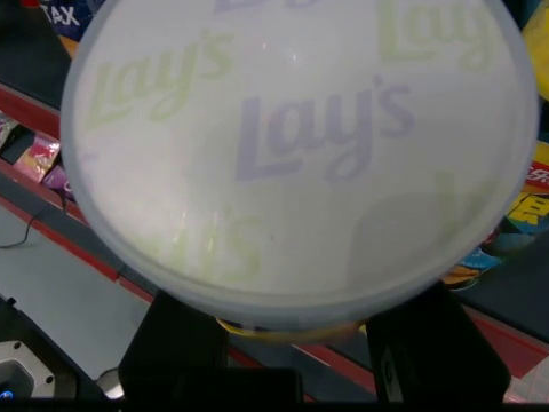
the point at (40, 116) camera range:
0.478 m
spatial distance the point at (66, 274) to the point at (533, 32):
1.447 m
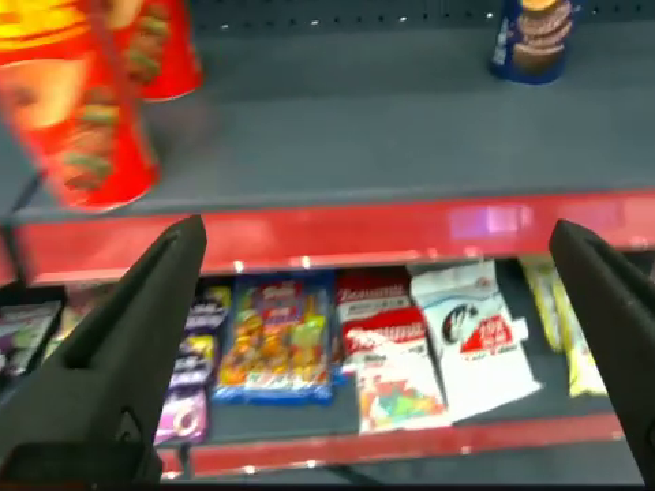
the point at (607, 367) camera range:
0.095 m
spatial distance the point at (466, 419) to the point at (607, 367):
0.553 m
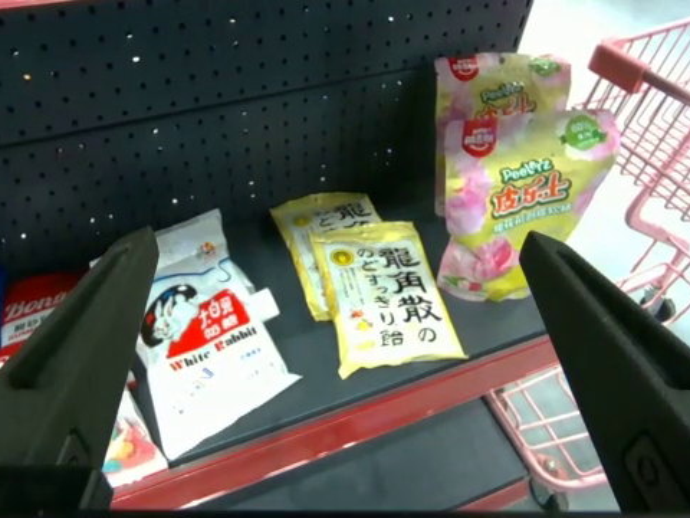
the point at (33, 82) camera range:
0.402 m
spatial distance the point at (150, 494) to the point at (634, 466):
0.405 m
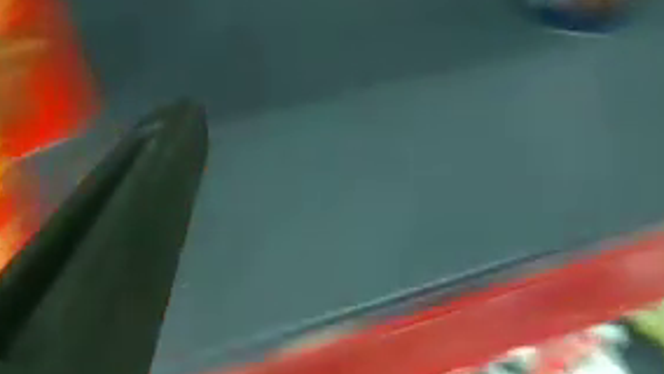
the point at (113, 113) camera range:
0.429 m
spatial distance the point at (520, 192) to the point at (550, 293):
0.056 m
